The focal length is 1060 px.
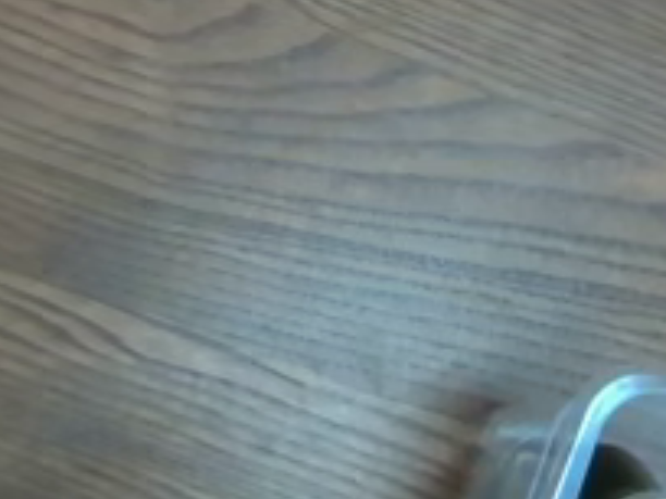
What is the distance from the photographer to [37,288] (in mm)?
364

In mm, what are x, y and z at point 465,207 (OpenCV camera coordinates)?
(48, -15, 397)

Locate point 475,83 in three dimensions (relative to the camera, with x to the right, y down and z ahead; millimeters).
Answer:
(51, -61, 403)

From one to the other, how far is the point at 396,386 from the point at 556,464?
0.088 metres

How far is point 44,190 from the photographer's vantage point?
0.368 meters

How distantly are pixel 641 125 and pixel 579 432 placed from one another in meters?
0.155

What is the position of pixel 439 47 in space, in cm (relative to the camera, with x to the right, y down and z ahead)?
(3.8, -7.4, 40.2)

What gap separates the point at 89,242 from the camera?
0.369 metres

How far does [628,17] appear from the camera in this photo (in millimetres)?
417

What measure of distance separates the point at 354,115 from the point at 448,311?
0.259 feet

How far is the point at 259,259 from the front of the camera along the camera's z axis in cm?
38.0

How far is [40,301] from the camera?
1.193ft

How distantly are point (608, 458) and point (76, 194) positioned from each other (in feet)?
0.650

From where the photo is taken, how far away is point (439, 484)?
1.257 ft

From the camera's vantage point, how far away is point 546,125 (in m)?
0.406

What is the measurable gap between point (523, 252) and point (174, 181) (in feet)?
0.429

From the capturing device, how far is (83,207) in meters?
0.370

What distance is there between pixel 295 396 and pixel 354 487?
3.9cm
